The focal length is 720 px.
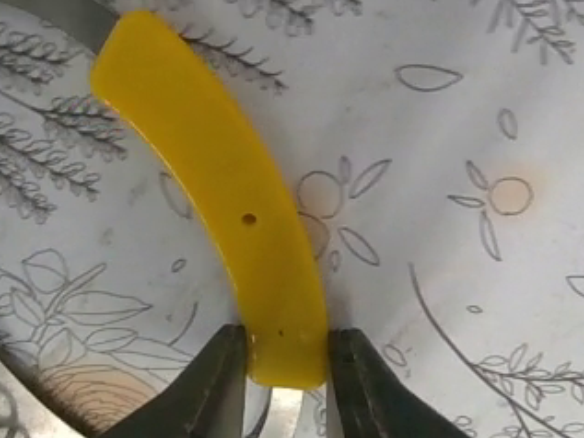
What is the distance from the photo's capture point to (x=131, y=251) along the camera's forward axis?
14.0cm

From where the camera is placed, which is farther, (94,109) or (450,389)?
(450,389)

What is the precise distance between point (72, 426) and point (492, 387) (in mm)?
93

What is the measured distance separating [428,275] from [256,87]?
51 millimetres

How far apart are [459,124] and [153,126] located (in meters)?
0.06

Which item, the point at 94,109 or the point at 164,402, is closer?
the point at 164,402

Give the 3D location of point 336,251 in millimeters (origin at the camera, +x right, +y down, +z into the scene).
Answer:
(9, 6, 142)

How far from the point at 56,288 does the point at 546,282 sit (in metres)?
0.10

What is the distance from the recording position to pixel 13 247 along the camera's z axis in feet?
0.46

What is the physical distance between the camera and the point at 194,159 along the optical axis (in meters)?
0.13

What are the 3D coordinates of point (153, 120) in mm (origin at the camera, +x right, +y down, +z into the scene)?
(-24, -17, 126)

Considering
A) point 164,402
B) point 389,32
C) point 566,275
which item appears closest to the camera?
point 164,402

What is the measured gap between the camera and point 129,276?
142 mm

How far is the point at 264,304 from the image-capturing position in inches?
5.54

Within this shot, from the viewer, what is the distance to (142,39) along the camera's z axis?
0.12 meters

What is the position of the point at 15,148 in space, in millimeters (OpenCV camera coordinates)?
(-50, -13, 131)

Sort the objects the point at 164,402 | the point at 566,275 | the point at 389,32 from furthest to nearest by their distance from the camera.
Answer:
1. the point at 566,275
2. the point at 389,32
3. the point at 164,402

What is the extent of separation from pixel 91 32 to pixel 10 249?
4.6cm

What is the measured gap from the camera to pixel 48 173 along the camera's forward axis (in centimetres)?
13.3

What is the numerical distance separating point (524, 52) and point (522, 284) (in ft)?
0.15

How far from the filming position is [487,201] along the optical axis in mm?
139

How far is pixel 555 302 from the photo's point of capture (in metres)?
0.15
